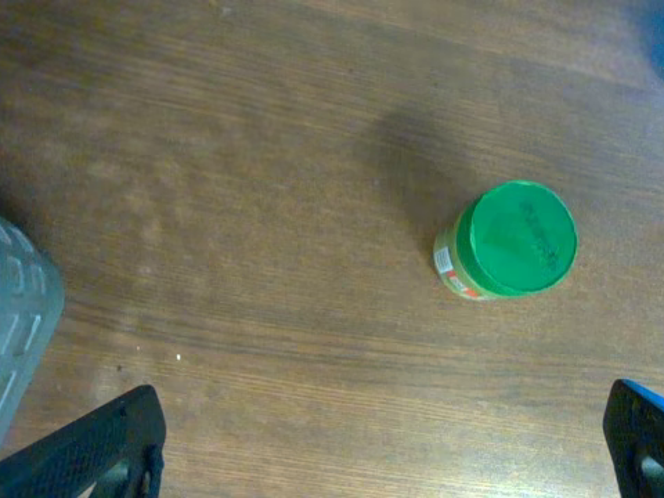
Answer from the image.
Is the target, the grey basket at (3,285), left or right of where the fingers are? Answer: left
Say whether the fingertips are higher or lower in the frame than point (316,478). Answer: higher
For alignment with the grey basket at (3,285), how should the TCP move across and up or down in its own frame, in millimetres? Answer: left by 181 millimetres / down by 36 millimetres
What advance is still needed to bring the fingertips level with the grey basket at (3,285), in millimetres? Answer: 110 millimetres
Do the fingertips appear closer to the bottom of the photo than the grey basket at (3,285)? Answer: yes
